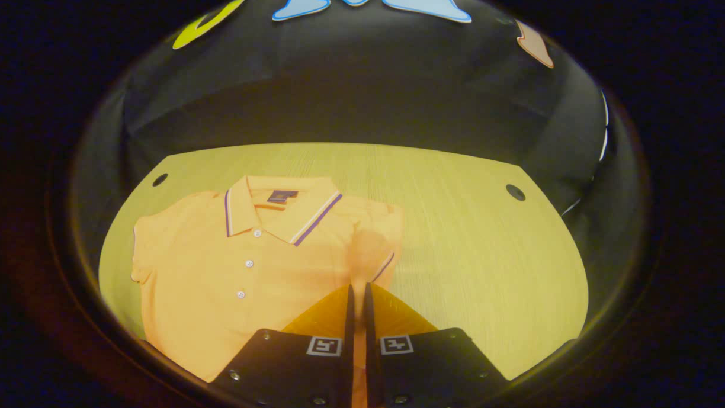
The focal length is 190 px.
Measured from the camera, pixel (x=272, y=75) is 24.8 centimetres away.
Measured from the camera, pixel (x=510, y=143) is 36.4 centimetres away.
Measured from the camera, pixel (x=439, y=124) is 35.1 centimetres away.
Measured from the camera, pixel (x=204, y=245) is 17.1 centimetres away.
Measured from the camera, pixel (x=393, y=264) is 19.0 centimetres away.
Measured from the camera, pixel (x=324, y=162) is 33.1 centimetres away.
